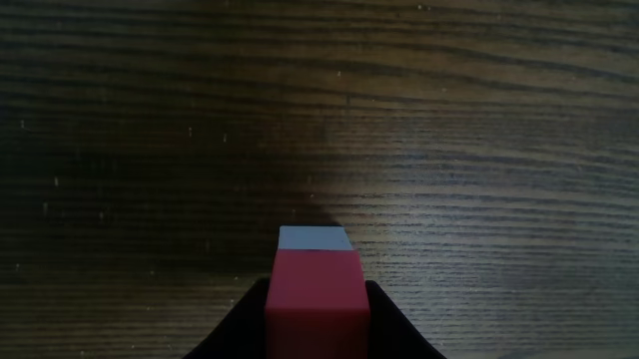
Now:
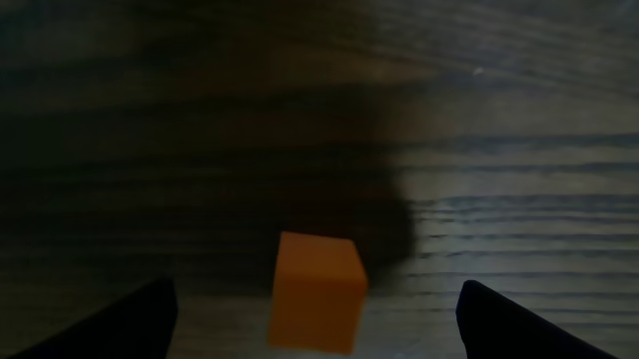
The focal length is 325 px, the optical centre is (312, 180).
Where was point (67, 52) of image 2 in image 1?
out of view
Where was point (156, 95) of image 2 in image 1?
out of view
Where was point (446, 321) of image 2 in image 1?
out of view
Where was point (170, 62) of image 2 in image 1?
out of view
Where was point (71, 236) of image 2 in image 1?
out of view
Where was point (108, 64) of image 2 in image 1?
out of view
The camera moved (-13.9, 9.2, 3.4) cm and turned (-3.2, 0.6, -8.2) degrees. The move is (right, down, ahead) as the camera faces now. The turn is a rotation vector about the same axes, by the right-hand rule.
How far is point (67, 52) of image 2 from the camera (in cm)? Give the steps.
In image 1: out of view, so can't triangulate
Depth: about 9.6 cm
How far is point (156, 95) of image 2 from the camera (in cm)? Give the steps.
In image 1: out of view, so can't triangulate
Depth: about 10.0 cm
